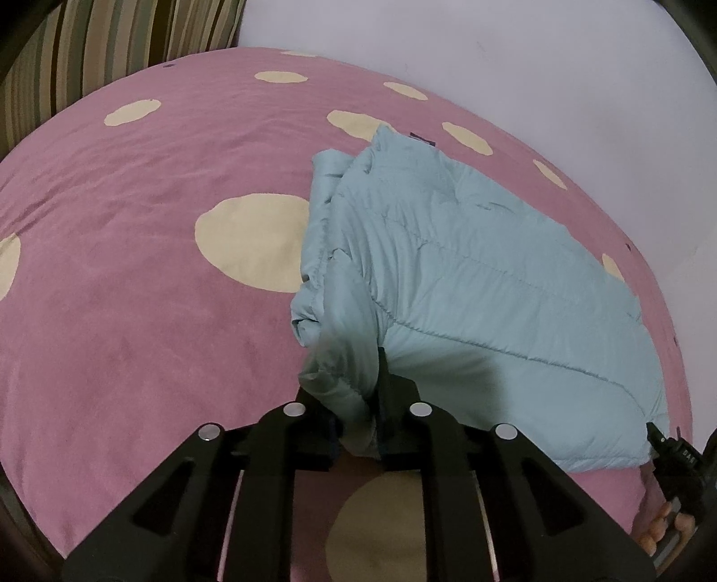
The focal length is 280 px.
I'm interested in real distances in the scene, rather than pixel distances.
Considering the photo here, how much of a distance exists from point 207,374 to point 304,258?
8.7cm

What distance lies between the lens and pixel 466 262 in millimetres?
189

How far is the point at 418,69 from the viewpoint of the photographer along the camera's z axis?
1.938 ft

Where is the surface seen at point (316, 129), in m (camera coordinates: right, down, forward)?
(-0.054, -0.206, 0.304)

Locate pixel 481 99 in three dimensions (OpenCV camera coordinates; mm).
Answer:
(350, -550, 591)

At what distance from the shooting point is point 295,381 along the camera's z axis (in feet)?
0.46

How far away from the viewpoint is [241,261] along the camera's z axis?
17.2 centimetres

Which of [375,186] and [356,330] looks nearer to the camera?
[356,330]

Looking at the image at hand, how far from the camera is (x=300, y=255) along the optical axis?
0.617 ft

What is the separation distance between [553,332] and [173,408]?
0.27 metres

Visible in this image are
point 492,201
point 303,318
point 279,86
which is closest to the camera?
point 303,318

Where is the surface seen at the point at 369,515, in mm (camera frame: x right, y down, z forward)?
(5, 108, 101)

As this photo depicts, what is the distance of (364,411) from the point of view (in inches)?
3.53

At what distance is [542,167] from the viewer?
0.54 metres

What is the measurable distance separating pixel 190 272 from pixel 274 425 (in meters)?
0.13

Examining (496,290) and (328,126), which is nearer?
(496,290)

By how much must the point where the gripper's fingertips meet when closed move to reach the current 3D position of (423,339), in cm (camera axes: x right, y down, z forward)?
(3.7, -0.8, 2.2)

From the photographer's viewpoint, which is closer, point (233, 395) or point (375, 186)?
point (233, 395)

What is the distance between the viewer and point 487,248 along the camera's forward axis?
20.7cm

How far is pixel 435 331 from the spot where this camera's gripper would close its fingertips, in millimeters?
52

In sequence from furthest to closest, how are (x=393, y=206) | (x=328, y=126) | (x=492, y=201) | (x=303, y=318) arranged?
(x=328, y=126) > (x=492, y=201) > (x=393, y=206) > (x=303, y=318)

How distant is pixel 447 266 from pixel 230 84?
497 mm

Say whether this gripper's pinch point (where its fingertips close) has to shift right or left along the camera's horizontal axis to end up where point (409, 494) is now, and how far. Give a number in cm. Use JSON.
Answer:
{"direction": "right", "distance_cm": 2.6}

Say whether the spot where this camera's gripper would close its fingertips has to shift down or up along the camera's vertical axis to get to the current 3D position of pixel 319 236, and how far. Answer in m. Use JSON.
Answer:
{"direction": "up", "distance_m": 0.070}

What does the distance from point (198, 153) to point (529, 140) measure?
2.736 feet

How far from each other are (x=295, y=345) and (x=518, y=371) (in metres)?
0.14

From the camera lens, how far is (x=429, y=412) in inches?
2.87
